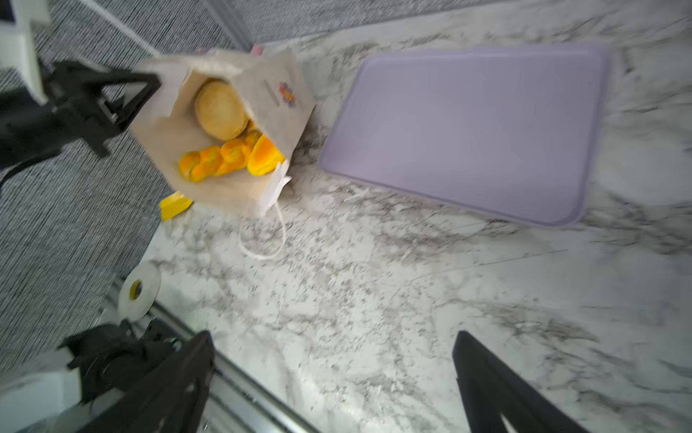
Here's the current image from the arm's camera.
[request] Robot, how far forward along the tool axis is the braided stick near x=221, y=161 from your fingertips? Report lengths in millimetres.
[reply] 337 mm forward.
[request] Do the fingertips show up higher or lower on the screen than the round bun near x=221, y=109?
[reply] The fingertips are lower in the image.
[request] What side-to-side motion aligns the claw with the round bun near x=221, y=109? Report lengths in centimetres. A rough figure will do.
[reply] Roughly 18 cm to the left.
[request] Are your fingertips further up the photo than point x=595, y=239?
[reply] No.
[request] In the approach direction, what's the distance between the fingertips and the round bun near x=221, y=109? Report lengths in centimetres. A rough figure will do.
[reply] It's 35 cm.
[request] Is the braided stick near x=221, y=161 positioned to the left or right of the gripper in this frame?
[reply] I'm going with left.
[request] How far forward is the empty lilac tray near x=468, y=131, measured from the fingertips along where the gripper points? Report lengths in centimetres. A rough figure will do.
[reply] Roughly 32 cm ahead of the tips.
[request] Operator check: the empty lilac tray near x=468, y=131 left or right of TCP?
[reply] Right!
